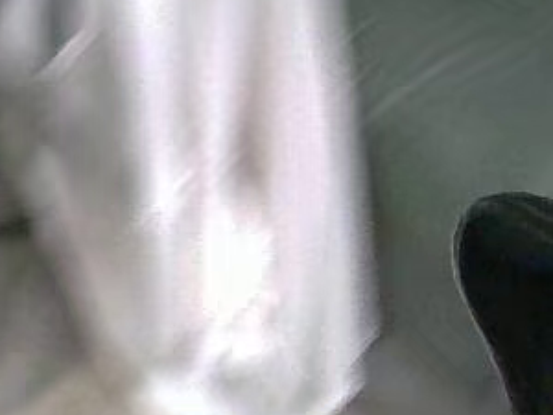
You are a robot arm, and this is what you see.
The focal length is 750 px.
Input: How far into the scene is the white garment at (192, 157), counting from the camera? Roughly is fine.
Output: 63cm
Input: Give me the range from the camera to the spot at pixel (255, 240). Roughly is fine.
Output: 69cm
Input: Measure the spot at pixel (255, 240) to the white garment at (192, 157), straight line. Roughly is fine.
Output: 11cm
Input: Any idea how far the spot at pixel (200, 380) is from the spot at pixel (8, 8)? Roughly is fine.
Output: 50cm
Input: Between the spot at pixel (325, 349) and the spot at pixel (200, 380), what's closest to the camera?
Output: The spot at pixel (325, 349)
